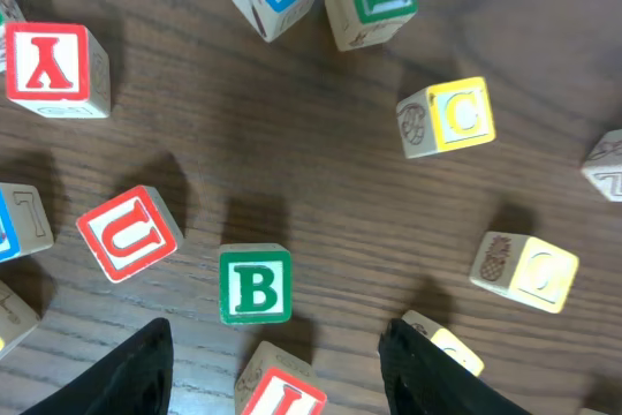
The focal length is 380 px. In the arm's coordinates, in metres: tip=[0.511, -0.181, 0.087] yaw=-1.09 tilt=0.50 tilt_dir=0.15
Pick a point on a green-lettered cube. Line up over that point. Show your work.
Green-lettered cube: pixel (255, 264)
Spot straight below the gripper: (246, 290)
Gap right in the picture ≈ 0.003 m
Gap up in the picture ≈ 0.011 m
Picture right, in the arm's axes = (cos(yaw), sin(yaw)) = (cos(-1.09), sin(-1.09)) = (0.462, -0.887)
Picture up, in the arm's axes = (-sin(yaw), cos(yaw)) = (0.887, 0.462)
Move = gap right * picture right + gap up * picture up = 0.003 * (0.462, -0.887) + 0.011 * (0.887, 0.462) = (0.011, 0.002) m
Target = tip + move = (0.511, -0.181) + (0.011, 0.002) = (0.522, -0.179) m
Distance to move = sqrt(0.011^2 + 0.002^2) = 0.011 m
Already lined up (within 0.02 m)? 0.011 < 0.02, so yes
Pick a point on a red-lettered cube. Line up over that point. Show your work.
Red-lettered cube: pixel (129, 229)
Spot straight below the gripper: (246, 290)
Gap right in the picture ≈ -0.047 m
Gap up in the picture ≈ 0.025 m
Picture right, in the arm's axes = (cos(yaw), sin(yaw)) = (cos(-1.09), sin(-1.09)) = (0.462, -0.887)
Picture up, in the arm's axes = (-sin(yaw), cos(yaw)) = (0.887, 0.462)
Move = gap right * picture right + gap up * picture up = -0.047 * (0.462, -0.887) + 0.025 * (0.887, 0.462) = (0.000, 0.053) m
Target = tip + move = (0.511, -0.181) + (0.000, 0.053) = (0.511, -0.128) m
Distance to move = sqrt(0.000^2 + 0.053^2) = 0.053 m
Already lined up (within 0.02 m)? 0.053 >= 0.02, so no
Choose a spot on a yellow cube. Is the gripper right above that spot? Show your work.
Yellow cube: pixel (523, 269)
Spot straight below the gripper: (246, 290)
Gap right in the picture ≈ 0.129 m
Gap up in the picture ≈ 0.007 m
Picture right, in the arm's axes = (cos(yaw), sin(yaw)) = (cos(-1.09), sin(-1.09)) = (0.462, -0.887)
Picture up, in the arm's axes = (-sin(yaw), cos(yaw)) = (0.887, 0.462)
Move = gap right * picture right + gap up * picture up = 0.129 * (0.462, -0.887) + 0.007 * (0.887, 0.462) = (0.066, -0.111) m
Target = tip + move = (0.511, -0.181) + (0.066, -0.111) = (0.577, -0.292) m
Distance to move = sqrt(0.066^2 + (-0.111)^2) = 0.129 m
Lined up (within 0.02 m)? 0.129 >= 0.02, so no
